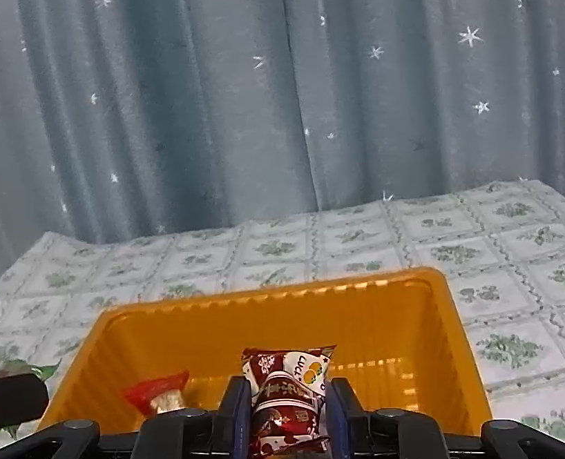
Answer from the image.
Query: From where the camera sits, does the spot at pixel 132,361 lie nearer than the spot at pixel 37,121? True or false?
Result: true
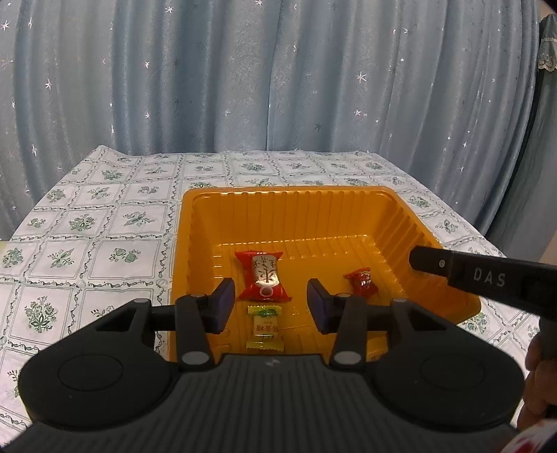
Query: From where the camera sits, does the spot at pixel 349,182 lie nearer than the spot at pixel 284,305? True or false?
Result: false
